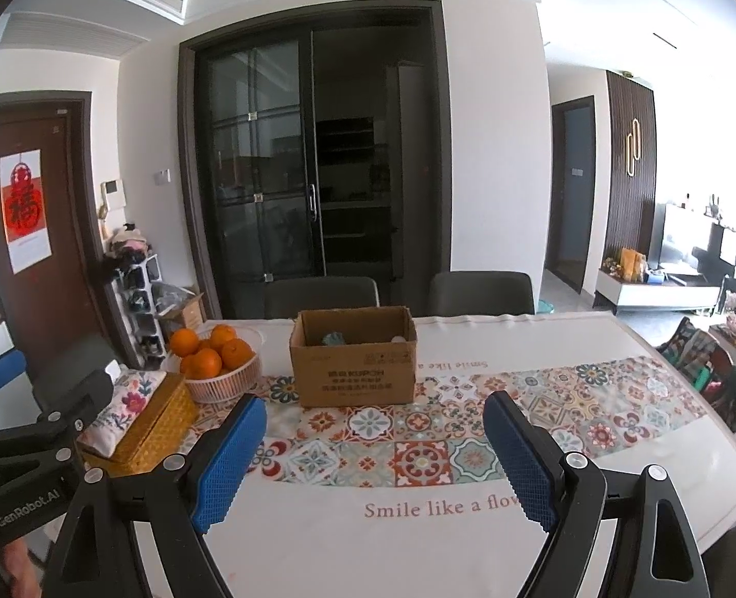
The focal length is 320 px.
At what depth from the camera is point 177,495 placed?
60 millimetres

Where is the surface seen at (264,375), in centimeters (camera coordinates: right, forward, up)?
(-24.9, 72.0, -18.2)

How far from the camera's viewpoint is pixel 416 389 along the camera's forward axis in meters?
0.65

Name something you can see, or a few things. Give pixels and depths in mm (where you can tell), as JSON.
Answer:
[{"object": "dark glass doors", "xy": [312, 161]}, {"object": "tiled runner", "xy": [420, 444], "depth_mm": 511}, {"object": "cardboard box", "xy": [353, 372], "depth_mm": 574}, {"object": "wicker basket", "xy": [155, 432], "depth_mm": 431}]

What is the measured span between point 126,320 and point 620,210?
4.16m

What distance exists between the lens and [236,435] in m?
0.09

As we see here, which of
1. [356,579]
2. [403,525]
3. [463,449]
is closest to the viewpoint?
[356,579]

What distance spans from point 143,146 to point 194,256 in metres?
0.86

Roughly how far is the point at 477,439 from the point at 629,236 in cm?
303.3

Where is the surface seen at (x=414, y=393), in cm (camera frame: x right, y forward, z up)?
(9.0, 60.1, -18.7)

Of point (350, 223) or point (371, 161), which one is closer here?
point (371, 161)

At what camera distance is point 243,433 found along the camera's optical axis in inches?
3.82

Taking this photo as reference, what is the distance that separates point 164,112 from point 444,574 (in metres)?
2.34

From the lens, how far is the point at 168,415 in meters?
0.48

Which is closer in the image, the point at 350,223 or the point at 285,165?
the point at 285,165

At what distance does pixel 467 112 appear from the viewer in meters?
1.40

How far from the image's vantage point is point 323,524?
37.1 centimetres

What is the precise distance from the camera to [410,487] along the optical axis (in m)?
0.43
